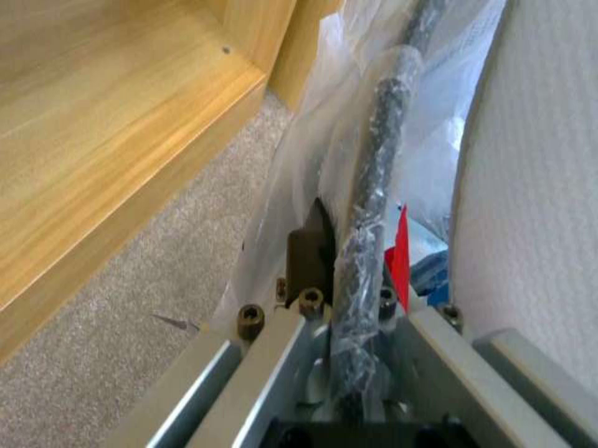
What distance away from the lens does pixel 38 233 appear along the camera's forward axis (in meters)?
0.313

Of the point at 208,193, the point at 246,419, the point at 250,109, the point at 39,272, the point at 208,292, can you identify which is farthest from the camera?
the point at 250,109

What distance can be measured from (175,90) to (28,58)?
0.567 ft

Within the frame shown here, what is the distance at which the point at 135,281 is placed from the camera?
1.394 ft

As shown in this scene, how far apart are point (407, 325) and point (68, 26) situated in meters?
0.536

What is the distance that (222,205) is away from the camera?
527 mm

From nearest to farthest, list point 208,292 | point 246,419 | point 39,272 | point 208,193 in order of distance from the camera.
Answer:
point 246,419
point 39,272
point 208,292
point 208,193

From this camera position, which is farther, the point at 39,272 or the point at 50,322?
the point at 50,322

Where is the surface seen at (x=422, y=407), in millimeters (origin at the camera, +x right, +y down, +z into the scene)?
(38, 41, 91)

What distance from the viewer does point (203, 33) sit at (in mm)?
527

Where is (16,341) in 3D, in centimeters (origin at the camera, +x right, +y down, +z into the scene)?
(-30.9, 9.6, 33.1)

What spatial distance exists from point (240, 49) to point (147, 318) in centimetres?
37.6

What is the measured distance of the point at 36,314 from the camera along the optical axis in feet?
1.101

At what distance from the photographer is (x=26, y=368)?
1.127 feet

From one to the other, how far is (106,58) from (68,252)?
22.7 cm

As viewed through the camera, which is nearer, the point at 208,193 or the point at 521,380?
the point at 521,380

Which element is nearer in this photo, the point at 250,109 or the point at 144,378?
the point at 144,378

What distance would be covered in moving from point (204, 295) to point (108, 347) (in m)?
0.130

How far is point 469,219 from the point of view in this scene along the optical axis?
14.3 centimetres

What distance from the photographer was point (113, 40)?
0.442m

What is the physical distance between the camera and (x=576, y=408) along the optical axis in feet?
0.223

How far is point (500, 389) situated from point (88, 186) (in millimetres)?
410

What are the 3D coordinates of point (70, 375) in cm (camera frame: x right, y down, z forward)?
(-27.0, 13.4, 35.7)
